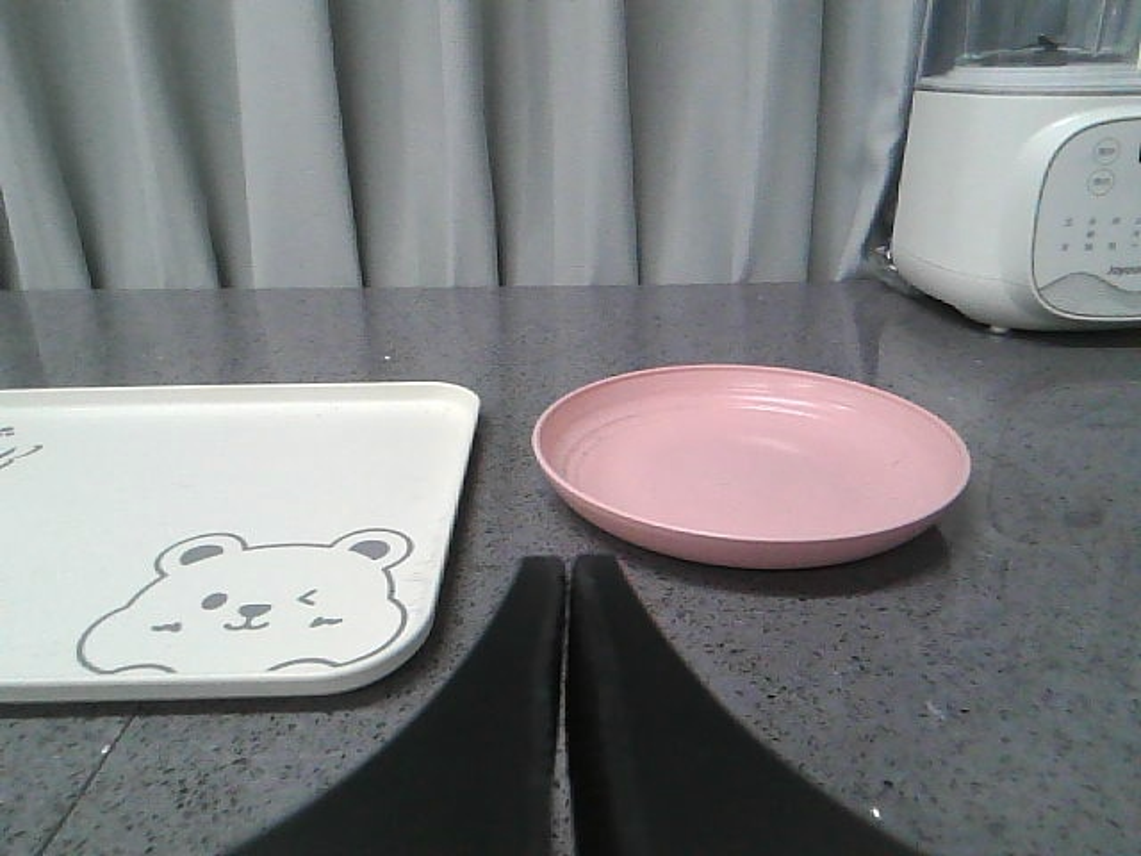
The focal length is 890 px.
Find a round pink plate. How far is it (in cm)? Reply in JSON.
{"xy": [719, 464], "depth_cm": 43.8}
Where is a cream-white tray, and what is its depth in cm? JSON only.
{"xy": [211, 543], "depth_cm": 38.2}
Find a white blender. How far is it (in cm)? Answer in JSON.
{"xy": [1020, 182], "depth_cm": 58.2}
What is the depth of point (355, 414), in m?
0.513
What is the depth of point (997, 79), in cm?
61.1
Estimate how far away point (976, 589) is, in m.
0.348
